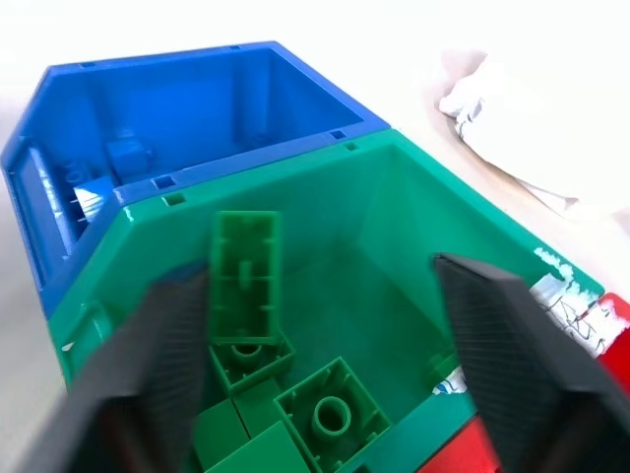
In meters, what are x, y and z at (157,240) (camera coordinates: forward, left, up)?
(0.135, 0.053, -0.002)

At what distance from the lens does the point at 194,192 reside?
140mm

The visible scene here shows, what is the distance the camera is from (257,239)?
131mm

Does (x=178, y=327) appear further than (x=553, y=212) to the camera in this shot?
No

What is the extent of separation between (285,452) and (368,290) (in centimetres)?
10.6

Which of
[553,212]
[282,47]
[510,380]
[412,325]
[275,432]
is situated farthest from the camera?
[553,212]

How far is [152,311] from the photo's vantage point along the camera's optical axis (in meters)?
0.071

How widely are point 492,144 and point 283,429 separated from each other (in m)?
0.309

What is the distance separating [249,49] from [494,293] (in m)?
0.221

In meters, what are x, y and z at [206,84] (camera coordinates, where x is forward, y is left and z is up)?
(0.236, 0.063, 0.092)

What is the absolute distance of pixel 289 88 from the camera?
0.799 ft

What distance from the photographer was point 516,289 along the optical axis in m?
0.073

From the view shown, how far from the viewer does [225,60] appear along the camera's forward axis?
9.21 inches

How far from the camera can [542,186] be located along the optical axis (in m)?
0.315

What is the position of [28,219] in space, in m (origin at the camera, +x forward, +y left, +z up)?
(0.180, 0.132, 0.008)

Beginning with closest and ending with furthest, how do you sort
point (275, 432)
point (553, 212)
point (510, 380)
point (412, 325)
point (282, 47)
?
point (510, 380), point (275, 432), point (412, 325), point (282, 47), point (553, 212)

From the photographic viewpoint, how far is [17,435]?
146 mm

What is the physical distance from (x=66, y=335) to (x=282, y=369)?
0.081 meters

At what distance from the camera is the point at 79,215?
0.178 metres

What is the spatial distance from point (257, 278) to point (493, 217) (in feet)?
0.345

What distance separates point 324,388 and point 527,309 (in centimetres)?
9.8

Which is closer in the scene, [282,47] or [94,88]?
[94,88]

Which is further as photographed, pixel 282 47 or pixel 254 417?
pixel 282 47
